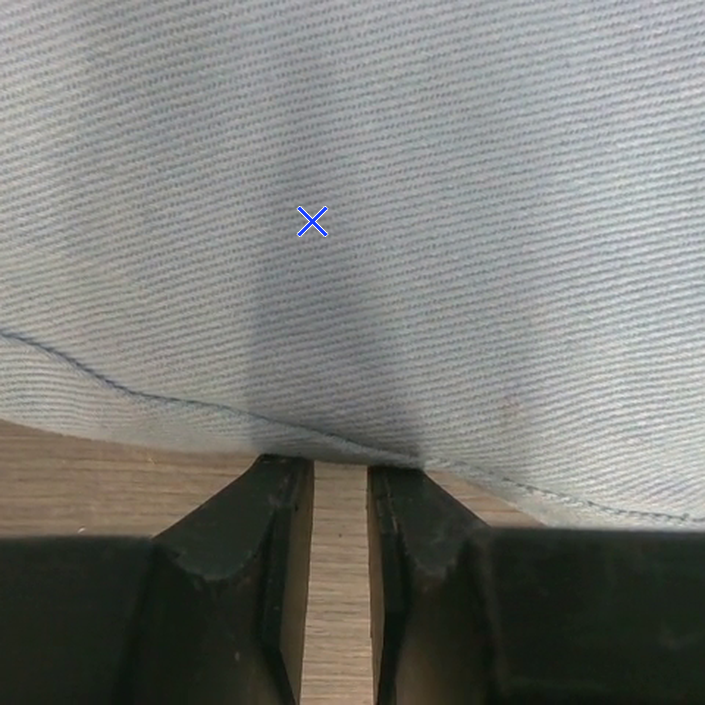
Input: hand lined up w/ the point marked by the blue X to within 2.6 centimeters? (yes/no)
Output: no
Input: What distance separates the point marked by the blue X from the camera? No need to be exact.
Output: ~11 centimeters
